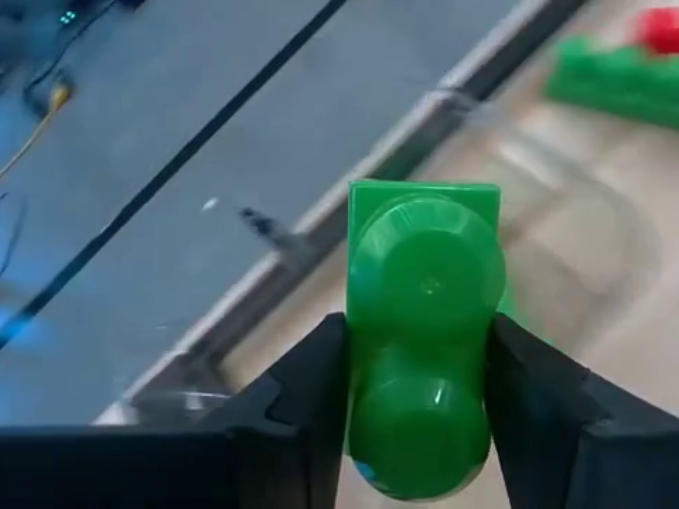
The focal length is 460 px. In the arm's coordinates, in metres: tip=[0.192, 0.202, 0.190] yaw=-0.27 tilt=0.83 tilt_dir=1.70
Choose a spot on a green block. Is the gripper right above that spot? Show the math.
Green block: pixel (423, 340)
Going straight down, the gripper lands at: (415, 338)
Offset right in the image ~ 0.009 m
Offset up in the image ~ -0.005 m
Image right, in the arm's axes = (cos(yaw), sin(yaw)) = (cos(-0.27), sin(-0.27)) = (0.964, -0.267)
Image up, in the arm's axes = (-sin(yaw), cos(yaw)) = (0.267, 0.964)
Move = offset right * image right + offset up * image up = 0.009 * (0.964, -0.267) + (-0.005) * (0.267, 0.964) = (0.007, -0.007) m
New position = tip + move = (0.192, 0.202) + (0.007, -0.007) = (0.199, 0.195) m
Length of the move = sqrt(0.007**2 + (-0.007)**2) = 0.010 m
Lined up (within 0.02 m)? 0.010 < 0.02, so yes
